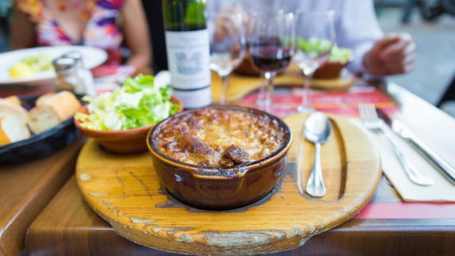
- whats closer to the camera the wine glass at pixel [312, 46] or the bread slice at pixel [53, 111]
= bread slice
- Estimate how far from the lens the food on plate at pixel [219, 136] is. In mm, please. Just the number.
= 431
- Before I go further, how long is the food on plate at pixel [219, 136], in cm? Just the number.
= 14.4
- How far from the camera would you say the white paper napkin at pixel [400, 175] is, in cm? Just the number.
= 43.5
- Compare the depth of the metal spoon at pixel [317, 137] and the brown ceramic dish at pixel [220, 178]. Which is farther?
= metal spoon
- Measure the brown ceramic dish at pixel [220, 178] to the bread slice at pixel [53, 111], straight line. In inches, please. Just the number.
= 10.6
